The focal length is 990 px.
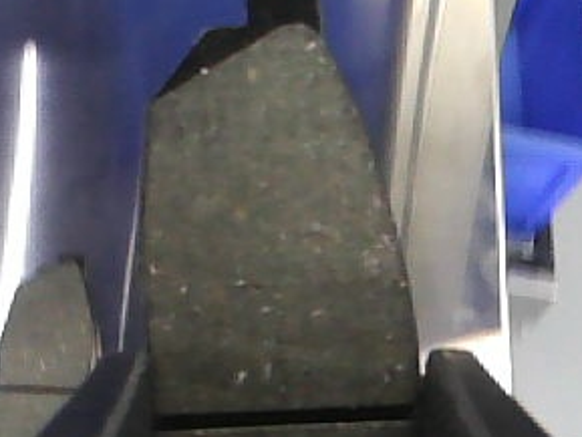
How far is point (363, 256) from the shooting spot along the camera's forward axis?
0.128 meters

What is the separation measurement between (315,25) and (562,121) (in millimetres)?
971

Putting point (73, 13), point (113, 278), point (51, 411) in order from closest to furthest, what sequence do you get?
point (51, 411), point (113, 278), point (73, 13)

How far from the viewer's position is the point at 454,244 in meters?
0.383

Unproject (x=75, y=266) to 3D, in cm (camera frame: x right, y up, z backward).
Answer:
(-7.7, -1.7, -35.8)

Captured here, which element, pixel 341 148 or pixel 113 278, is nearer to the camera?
pixel 341 148

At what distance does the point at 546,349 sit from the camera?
1.281 m

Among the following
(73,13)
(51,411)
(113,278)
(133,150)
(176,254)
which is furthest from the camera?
(73,13)

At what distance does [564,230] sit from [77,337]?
1123 mm

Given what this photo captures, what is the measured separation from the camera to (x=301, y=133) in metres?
0.130

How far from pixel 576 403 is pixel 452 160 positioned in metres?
0.921

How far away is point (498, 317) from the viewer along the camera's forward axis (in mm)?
368

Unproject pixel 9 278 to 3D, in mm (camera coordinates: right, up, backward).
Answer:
(-103, -22, -366)

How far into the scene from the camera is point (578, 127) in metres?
1.017

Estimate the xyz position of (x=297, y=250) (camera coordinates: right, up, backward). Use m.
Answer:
(0.001, -0.004, -0.127)

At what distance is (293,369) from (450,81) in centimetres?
32.4

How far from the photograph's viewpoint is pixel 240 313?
4.93 inches

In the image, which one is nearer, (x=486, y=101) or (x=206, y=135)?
(x=206, y=135)

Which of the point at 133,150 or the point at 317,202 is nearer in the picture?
the point at 317,202

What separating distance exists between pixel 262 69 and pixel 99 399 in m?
0.048

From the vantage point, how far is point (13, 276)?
1.201 feet

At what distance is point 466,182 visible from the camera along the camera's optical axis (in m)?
0.400
